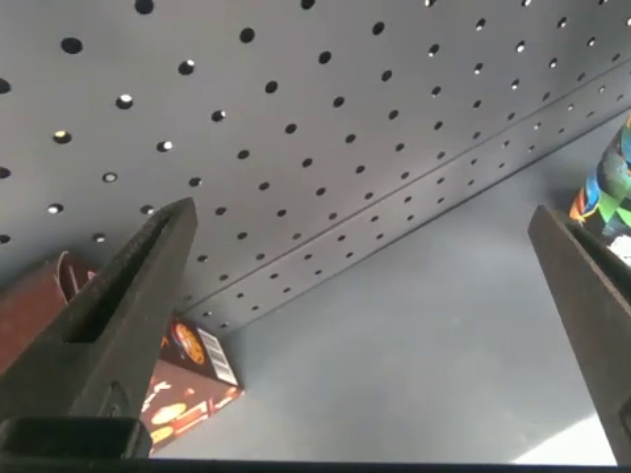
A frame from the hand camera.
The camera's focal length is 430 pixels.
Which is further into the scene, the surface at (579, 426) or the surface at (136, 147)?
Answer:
The surface at (579, 426)
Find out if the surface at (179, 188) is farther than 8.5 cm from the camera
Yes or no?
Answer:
Yes
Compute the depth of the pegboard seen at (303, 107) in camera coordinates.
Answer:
19.0 cm
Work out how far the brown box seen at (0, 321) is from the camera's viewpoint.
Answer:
17.1 cm
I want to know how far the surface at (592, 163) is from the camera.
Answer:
30.2 cm
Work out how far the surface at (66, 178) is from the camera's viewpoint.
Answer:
16.7 cm
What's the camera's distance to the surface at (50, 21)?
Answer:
12.7 cm
